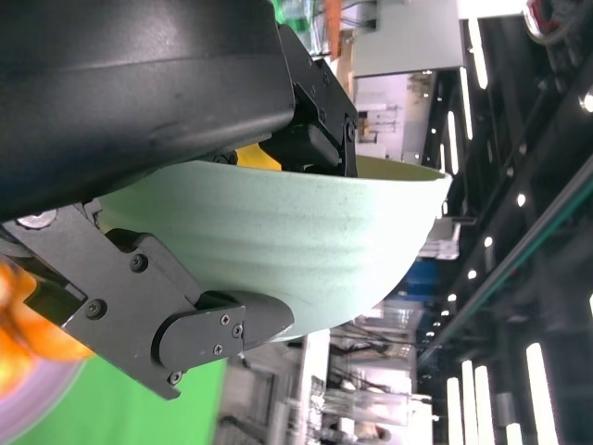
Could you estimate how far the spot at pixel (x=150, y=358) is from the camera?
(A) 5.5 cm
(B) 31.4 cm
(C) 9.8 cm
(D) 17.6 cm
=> C
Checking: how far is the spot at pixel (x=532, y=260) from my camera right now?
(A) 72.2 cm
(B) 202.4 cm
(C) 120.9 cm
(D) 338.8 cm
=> D
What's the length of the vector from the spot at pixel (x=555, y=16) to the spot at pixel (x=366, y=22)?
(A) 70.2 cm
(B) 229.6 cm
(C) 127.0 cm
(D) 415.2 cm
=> B
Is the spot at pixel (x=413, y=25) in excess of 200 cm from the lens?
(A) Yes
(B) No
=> B
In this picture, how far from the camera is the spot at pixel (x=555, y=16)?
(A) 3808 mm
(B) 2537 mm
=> B
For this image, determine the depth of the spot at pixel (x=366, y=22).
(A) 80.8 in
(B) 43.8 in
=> B
